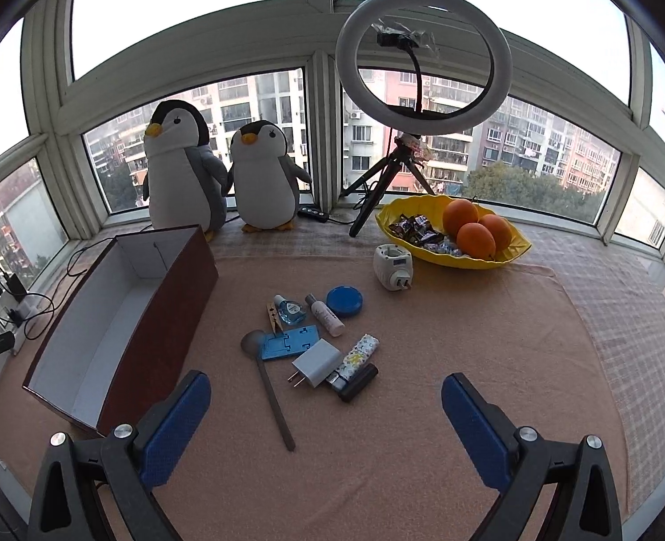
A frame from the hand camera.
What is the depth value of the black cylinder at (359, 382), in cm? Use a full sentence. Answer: The camera sees the black cylinder at (359, 382) at a depth of 27.8 cm.
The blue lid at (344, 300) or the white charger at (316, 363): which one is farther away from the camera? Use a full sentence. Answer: Checking the blue lid at (344, 300) against the white charger at (316, 363), the farther from the camera turns out to be the blue lid.
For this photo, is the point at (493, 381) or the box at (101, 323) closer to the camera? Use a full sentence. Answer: Comparing the point at (493, 381) with the box at (101, 323), the nearer to the camera is the point at (493, 381).
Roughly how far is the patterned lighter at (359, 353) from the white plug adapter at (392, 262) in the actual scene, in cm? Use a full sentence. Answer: The distance separating the patterned lighter at (359, 353) and the white plug adapter at (392, 262) is roughly 13.9 cm.
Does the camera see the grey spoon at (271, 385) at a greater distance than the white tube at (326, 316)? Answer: No
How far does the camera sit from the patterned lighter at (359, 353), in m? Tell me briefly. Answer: The patterned lighter at (359, 353) sits 0.310 m from the camera.
